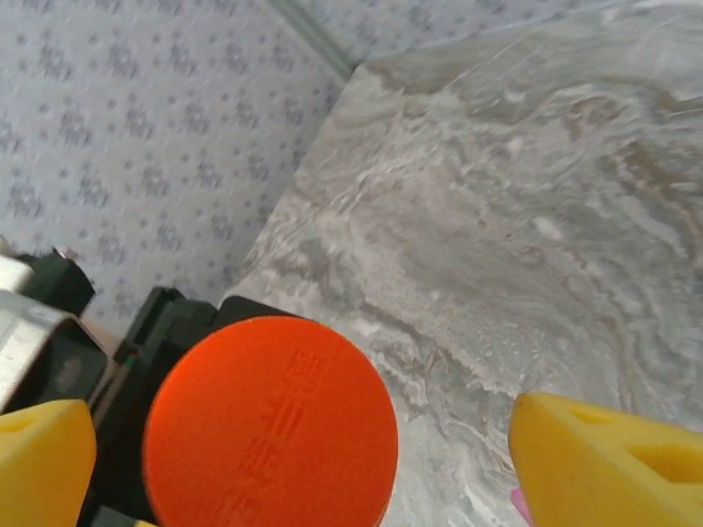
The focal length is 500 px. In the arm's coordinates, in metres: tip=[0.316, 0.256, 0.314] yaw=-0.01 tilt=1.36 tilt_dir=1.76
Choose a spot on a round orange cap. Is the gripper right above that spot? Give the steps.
Round orange cap: at (271, 431)
Going straight down, the gripper lands at: (312, 427)
Gap right in the image ≈ -0.007 m
Gap up in the image ≈ -0.001 m
Image right, in the arm's axes = (cos(yaw), sin(yaw)) = (cos(-0.01), sin(-0.01)) = (1.000, -0.010)
Image up, in the arm's axes = (-sin(yaw), cos(yaw)) = (0.010, 1.000)
Move = gap right * image right + gap up * image up = -0.007 * (1.000, -0.010) + (-0.001) * (0.010, 1.000) = (-0.007, -0.001) m
New position = tip + move = (0.316, 0.256) + (-0.007, -0.001) = (0.309, 0.255) m
Length of the move = sqrt((-0.007)^2 + (-0.001)^2) = 0.007 m
Lined up (within 0.02 m)? 0.007 < 0.02, so yes
